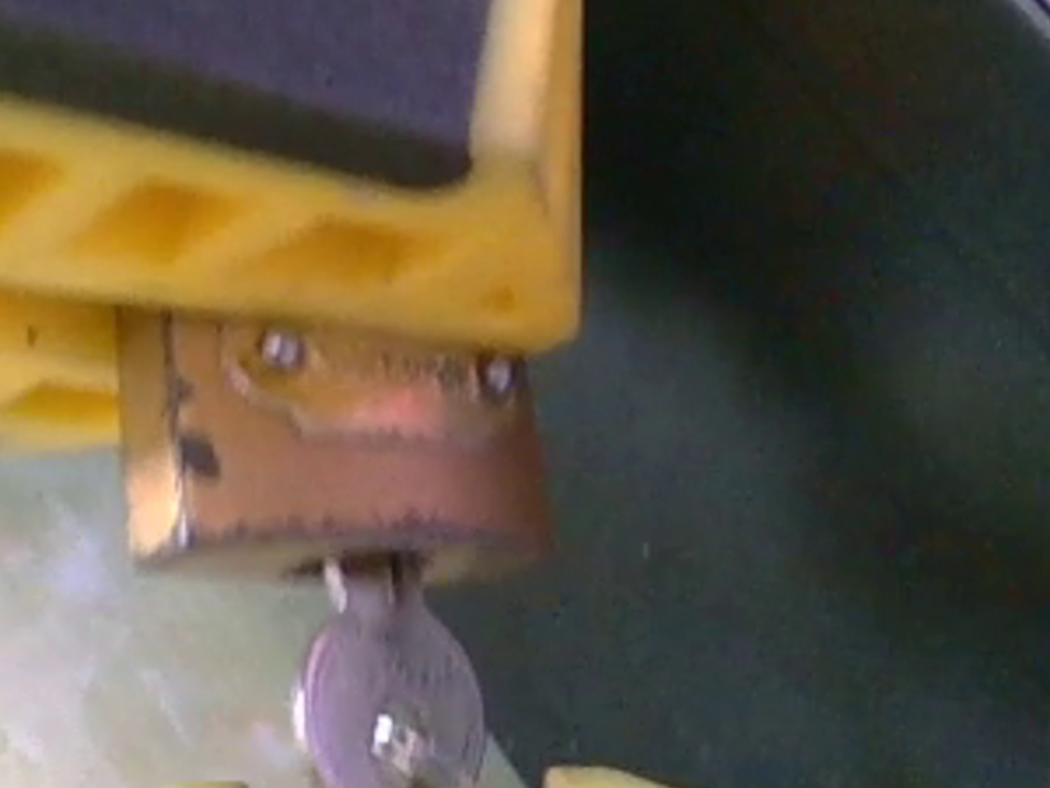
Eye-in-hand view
3D dist the brass padlock at [288, 453] to the key at [390, 723] ... 0.021 meters
width of the brass padlock in scene ... 0.015 meters
camera range to the brass padlock ... 0.084 meters
